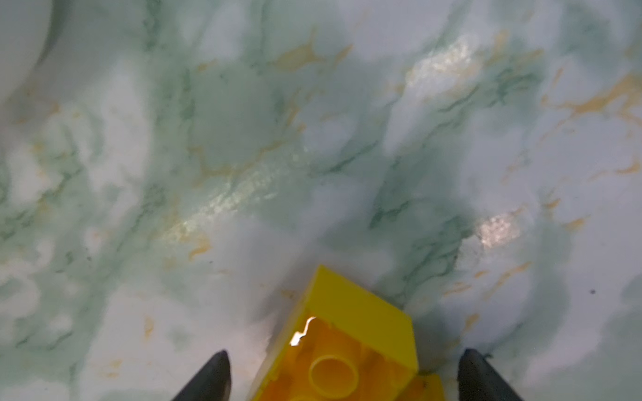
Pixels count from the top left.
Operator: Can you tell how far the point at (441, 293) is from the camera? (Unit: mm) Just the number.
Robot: 95
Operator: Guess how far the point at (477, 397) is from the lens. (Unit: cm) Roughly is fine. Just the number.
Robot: 8
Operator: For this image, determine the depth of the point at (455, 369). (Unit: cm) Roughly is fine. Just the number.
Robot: 10
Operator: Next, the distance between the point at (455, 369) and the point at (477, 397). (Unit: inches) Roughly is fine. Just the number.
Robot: 1
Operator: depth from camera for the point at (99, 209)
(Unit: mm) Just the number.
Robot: 106
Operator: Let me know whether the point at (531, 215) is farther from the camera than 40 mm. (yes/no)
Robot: Yes
